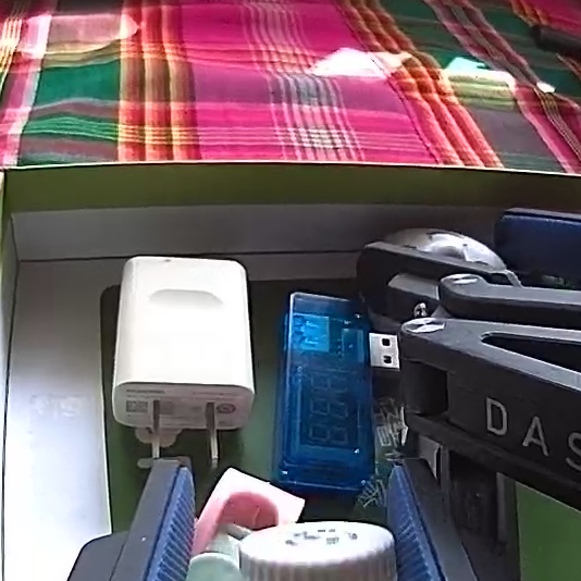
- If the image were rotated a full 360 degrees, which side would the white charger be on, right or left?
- left
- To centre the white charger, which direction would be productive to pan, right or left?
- left
